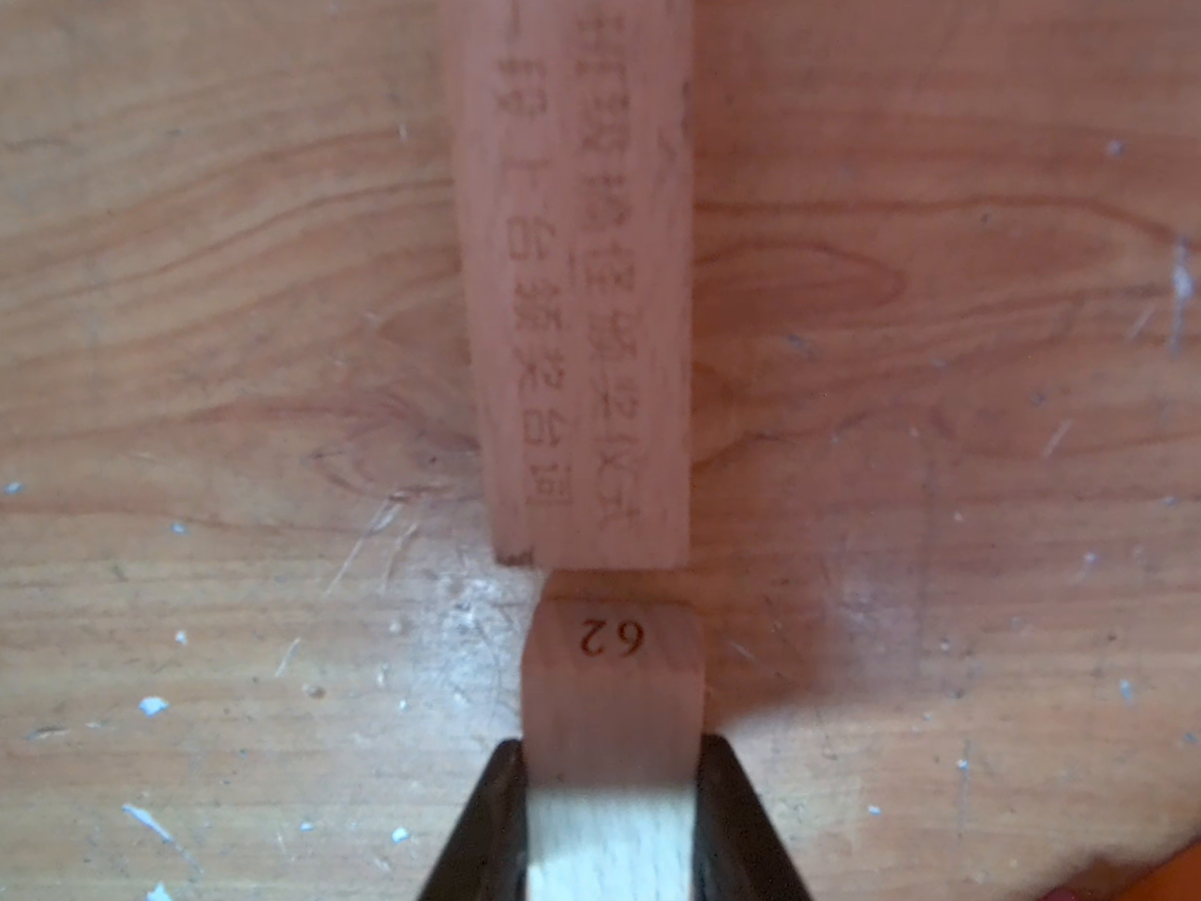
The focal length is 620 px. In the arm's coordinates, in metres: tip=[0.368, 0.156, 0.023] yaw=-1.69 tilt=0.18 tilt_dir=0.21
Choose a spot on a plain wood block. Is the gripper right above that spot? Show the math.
Plain wood block: at (616, 694)
Where the gripper would land: (620, 774)
Gap right in the picture ≈ -0.001 m
Gap up in the picture ≈ 0.021 m
Picture right, in the arm's axes = (cos(yaw), sin(yaw)) = (cos(-1.69), sin(-1.69)) = (-0.119, -0.993)
Picture up, in the arm's axes = (-sin(yaw), cos(yaw)) = (0.993, -0.119)
Move = gap right · picture right + gap up · picture up = -0.001 · (-0.119, -0.993) + 0.021 · (0.993, -0.119) = (0.021, -0.002) m
Target = tip + move = (0.368, 0.156) + (0.021, -0.002) = (0.389, 0.154) m
Length of the move = √(0.021² + (-0.002)²) = 0.021 m
Lined up (within 0.02 m)? 0.021 ≥ 0.02, so no
